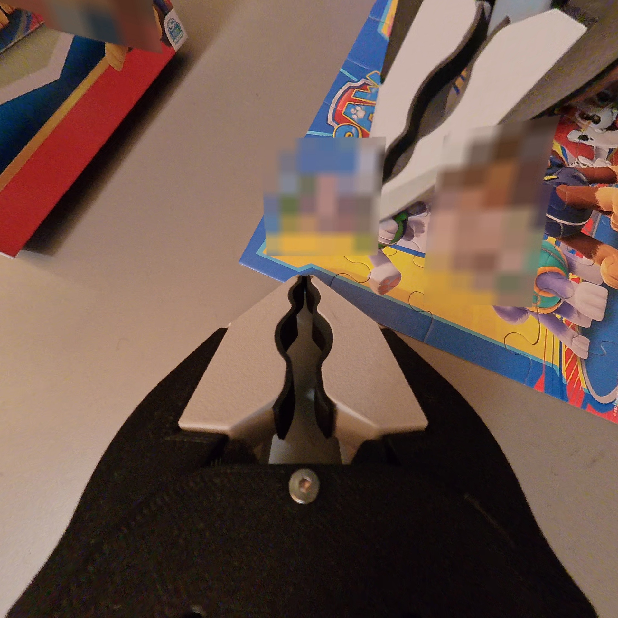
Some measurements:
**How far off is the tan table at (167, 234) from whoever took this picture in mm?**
From the lens, the tan table at (167, 234) is about 159 millimeters away.

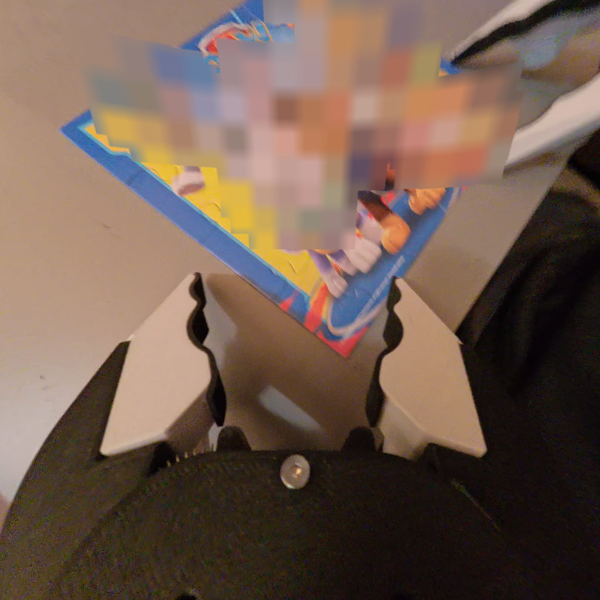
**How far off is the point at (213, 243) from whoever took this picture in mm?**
From the lens, the point at (213, 243) is about 160 millimeters away.

